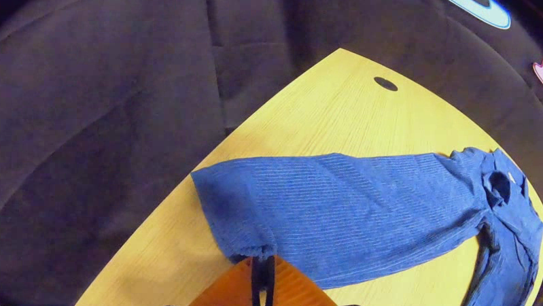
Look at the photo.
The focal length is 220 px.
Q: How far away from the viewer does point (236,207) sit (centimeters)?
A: Around 17.9 cm.
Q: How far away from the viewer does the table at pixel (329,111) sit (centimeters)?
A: Around 31.7 cm.
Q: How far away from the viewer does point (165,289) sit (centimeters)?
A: Around 12.4 cm.
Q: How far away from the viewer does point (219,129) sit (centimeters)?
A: Around 77.7 cm.
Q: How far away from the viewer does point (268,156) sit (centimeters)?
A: Around 23.9 cm.
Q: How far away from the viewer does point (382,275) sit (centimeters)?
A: Around 14.5 cm.
